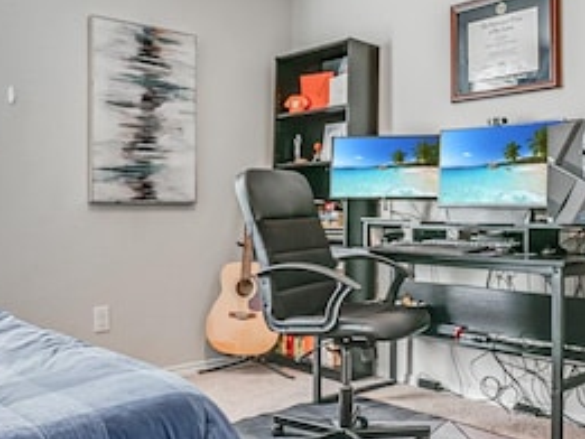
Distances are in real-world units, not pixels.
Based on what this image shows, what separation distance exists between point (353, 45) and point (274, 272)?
1.69 meters

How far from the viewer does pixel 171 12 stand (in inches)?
145

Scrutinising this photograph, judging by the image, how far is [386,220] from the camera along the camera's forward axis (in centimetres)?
340

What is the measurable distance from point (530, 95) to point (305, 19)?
5.42ft

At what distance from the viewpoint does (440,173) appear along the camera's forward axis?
3.11m

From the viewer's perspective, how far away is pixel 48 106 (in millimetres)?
3266

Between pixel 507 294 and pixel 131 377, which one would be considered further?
pixel 507 294

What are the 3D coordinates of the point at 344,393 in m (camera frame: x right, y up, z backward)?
(0.20, -0.66, -2.57)

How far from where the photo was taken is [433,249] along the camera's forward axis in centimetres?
284

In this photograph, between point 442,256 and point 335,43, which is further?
point 335,43

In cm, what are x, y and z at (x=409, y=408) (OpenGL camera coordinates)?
(54, -88, -314)

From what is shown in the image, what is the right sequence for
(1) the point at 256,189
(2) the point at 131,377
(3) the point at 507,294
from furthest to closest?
(3) the point at 507,294 → (1) the point at 256,189 → (2) the point at 131,377

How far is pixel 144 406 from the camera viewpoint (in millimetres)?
1122

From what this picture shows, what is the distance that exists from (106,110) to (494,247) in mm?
2024

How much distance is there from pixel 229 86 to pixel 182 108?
39 cm

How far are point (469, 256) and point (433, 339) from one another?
2.55ft

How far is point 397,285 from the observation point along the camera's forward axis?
280 centimetres

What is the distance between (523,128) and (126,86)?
1.99 metres

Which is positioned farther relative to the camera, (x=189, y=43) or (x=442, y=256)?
(x=189, y=43)

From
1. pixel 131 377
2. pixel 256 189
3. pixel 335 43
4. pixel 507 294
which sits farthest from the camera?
pixel 335 43

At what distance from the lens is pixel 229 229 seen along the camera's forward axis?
4004 millimetres

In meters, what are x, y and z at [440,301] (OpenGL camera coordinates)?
(0.73, -0.40, -3.34)

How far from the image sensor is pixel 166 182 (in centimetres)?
368
